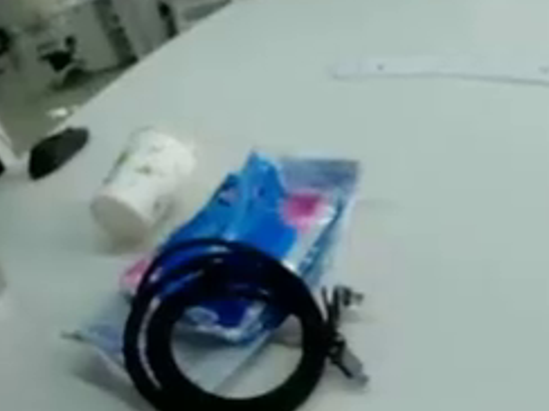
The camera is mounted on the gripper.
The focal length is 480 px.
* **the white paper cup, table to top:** 6.3 centimetres
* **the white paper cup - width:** 5.5 centimetres
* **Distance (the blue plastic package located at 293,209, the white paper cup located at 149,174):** 12.3 centimetres
